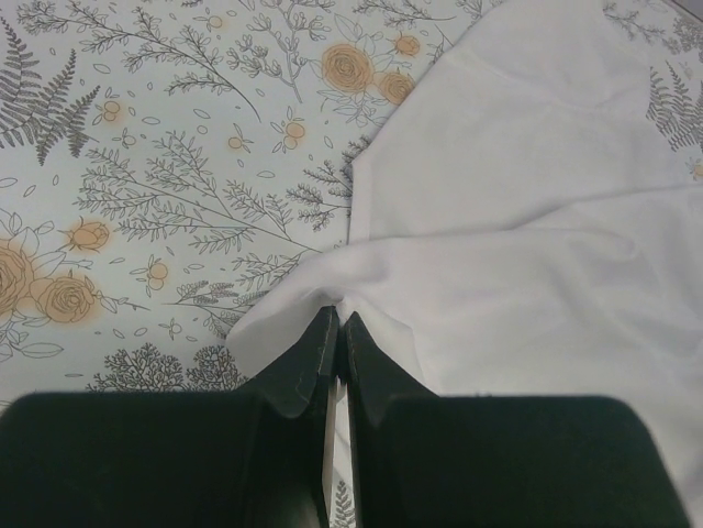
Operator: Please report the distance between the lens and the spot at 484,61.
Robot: The spot at 484,61 has a depth from the camera of 0.348 metres.
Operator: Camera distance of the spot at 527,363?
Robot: Seen from the camera, the spot at 527,363 lies at a depth of 0.313 metres.
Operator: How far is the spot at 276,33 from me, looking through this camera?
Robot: The distance between the camera and the spot at 276,33 comes out to 0.307 metres.
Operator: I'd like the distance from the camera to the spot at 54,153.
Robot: From where the picture was taken, the spot at 54,153 is about 0.258 metres away.
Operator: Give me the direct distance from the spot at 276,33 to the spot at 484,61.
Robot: The vector from the spot at 276,33 to the spot at 484,61 has a length of 0.169 metres.
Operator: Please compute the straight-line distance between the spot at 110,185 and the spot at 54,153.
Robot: The distance of the spot at 110,185 from the spot at 54,153 is about 0.037 metres.
